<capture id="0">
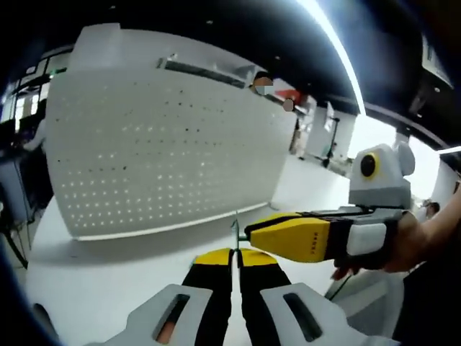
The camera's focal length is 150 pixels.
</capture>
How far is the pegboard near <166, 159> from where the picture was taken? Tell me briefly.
About 0.297 m from the camera.
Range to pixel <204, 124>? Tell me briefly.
Looks like 0.317 m.
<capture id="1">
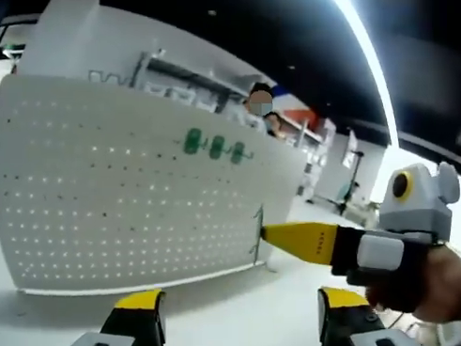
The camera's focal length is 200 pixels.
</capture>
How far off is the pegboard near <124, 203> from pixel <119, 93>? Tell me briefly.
It's about 0.168 m.
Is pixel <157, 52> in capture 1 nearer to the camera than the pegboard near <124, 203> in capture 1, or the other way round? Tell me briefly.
The pegboard near <124, 203> in capture 1, it seems.
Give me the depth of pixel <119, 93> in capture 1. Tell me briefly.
It's 0.233 m away.
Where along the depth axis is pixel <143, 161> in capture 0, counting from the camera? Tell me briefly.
0.268 m, roughly.
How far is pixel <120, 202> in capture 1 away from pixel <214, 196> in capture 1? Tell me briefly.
roughly 0.183 m
